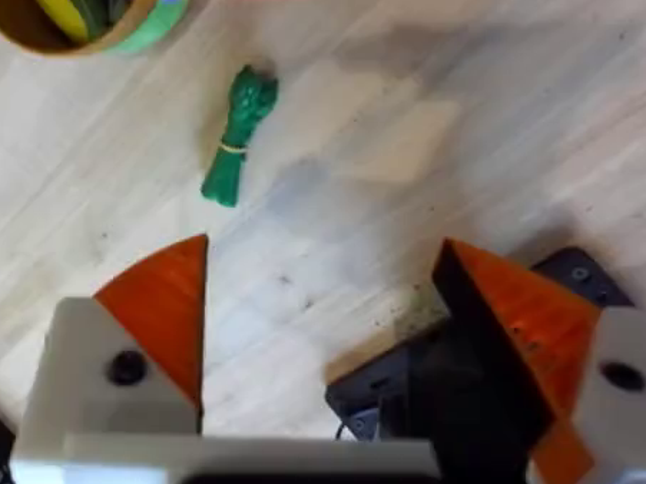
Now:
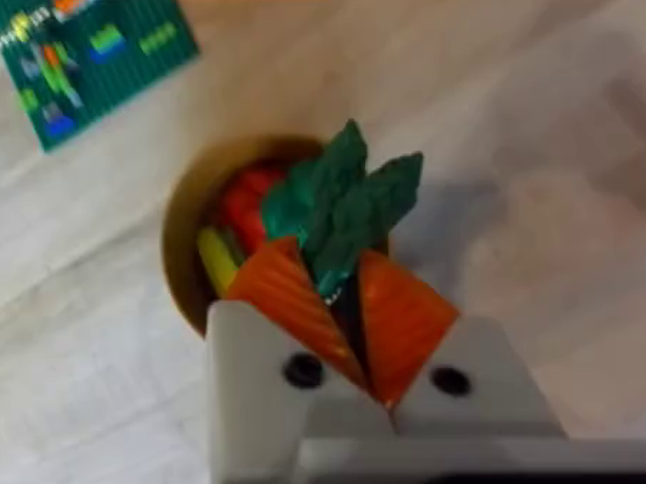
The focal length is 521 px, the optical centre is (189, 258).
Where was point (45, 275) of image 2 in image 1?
out of view
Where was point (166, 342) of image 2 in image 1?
[51, 103]
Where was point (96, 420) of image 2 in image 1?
[18, 196]
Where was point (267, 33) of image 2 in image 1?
out of view
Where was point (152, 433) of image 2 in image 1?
[63, 190]
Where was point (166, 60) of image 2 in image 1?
out of view
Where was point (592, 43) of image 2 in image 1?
out of view
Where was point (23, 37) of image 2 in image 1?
out of view
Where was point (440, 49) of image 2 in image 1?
out of view
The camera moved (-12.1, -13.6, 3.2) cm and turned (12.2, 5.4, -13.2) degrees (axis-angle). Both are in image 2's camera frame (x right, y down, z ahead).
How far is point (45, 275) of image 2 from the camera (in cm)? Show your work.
In image 1: out of view, so can't triangulate
Depth ~ 47.7 cm
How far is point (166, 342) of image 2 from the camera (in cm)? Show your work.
In image 1: (51, 103)
Lens distortion: small
Without the rotation = (51, 103) rotated by (-12.2, -5.4, 13.2) degrees = (31, 183)
Shift in y = 183 - 342 = -159 px
Pixels from centre = 183 - 258 = -75 px
Depth = (focal length * move down - pixels from centre * move ahead) / shift = (521 * (-13.6) - (-75) * 3.2) / (-159) = (-7085.6 - (-240)) / (-159) = -6845.6 / (-159) = 43.1 cm
